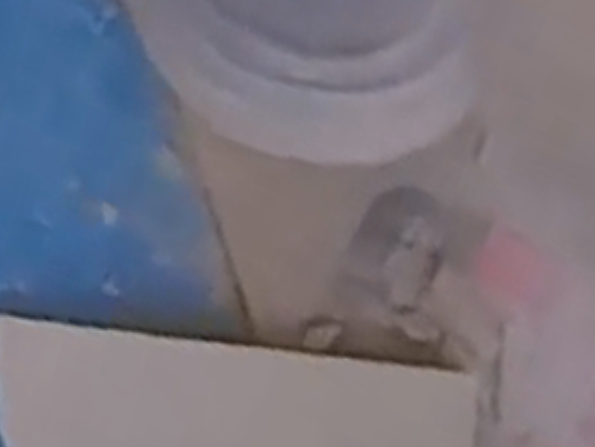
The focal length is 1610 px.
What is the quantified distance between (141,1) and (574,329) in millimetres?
179

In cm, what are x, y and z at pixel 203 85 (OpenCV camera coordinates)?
(-3.0, -4.5, 52.5)

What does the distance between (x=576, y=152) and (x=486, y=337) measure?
0.071 meters

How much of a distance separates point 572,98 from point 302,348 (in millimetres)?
127

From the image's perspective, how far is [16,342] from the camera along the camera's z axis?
0.536m

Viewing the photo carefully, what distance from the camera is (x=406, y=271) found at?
54.6 centimetres

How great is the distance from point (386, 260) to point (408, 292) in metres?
0.013

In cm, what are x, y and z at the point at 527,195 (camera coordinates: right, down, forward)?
(7.7, -0.9, 55.7)

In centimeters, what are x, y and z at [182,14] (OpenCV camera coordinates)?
(-3.7, -6.7, 52.0)

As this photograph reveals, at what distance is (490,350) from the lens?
54.3 cm

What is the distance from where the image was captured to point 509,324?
54.6 cm

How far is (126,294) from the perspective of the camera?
0.548m

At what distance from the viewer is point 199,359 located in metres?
0.535

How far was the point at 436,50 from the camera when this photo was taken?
0.516m

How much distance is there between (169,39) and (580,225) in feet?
0.496

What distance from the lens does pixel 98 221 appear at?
0.555 metres

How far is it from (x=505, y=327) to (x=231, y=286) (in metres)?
0.092

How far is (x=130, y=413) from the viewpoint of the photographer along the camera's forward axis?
0.529 m
